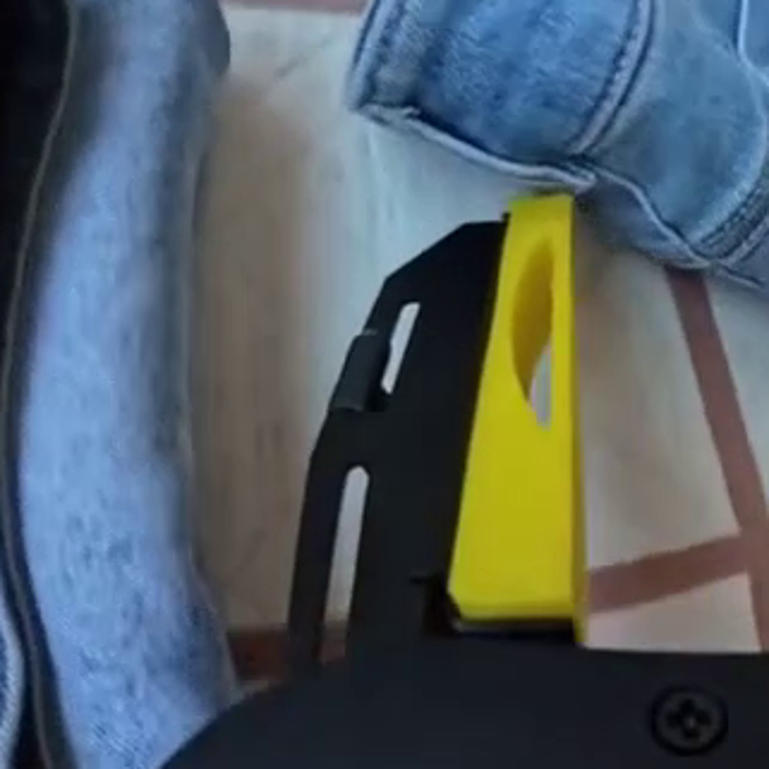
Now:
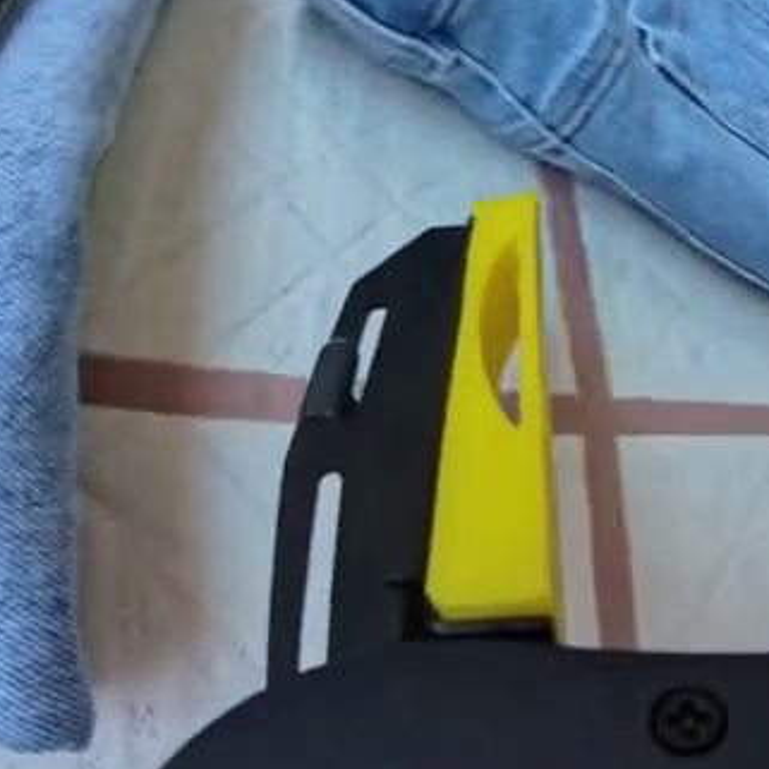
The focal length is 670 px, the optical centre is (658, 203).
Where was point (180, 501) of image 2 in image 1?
hidden
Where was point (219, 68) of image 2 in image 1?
[284, 243]
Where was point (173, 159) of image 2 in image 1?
[263, 379]
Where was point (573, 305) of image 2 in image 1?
[728, 432]
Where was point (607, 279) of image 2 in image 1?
[757, 388]
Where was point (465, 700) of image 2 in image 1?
on the gripper
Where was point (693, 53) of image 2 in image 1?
out of view
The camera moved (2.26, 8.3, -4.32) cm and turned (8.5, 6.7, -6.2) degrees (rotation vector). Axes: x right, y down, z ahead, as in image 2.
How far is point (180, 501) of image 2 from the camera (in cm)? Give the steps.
Same point in image 1: hidden, so can't triangulate
Depth by eye: about 15.6 cm
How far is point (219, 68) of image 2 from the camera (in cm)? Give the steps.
Same point in image 1: (284, 243)
Lens distortion: too large to triangulate
Depth by eye: about 23.5 cm
